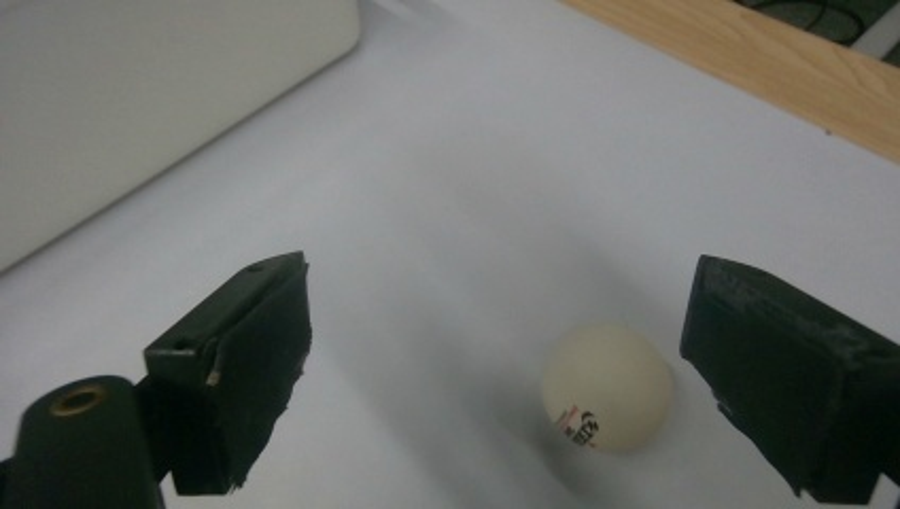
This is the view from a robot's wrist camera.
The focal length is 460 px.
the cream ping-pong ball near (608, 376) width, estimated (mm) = 37
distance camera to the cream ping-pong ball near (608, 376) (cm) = 13.3
